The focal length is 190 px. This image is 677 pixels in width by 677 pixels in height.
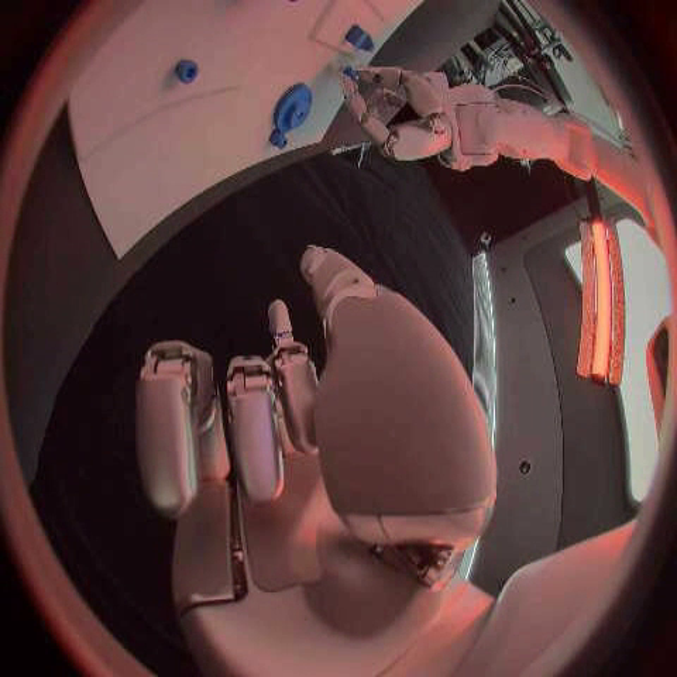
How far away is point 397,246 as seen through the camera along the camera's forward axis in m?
1.126

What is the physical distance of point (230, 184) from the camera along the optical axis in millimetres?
212

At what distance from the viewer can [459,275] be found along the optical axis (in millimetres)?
1869

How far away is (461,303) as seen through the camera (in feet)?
5.878

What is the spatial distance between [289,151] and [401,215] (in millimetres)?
1217

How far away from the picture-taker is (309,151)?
0.331 meters

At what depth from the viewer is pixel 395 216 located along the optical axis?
46.64 inches

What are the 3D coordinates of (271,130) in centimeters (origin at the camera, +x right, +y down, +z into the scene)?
(-8.6, -22.3, 18.8)

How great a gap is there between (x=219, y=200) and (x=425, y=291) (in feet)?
4.432

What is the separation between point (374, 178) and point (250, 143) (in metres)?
1.215

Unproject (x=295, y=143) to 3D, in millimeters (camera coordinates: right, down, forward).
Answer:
(-69, -271, 260)

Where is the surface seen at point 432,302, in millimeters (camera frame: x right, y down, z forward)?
(749, -211, 1330)

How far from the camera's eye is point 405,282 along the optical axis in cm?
112.6

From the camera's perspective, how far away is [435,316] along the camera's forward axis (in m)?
1.329

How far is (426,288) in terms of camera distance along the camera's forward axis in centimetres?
130.3
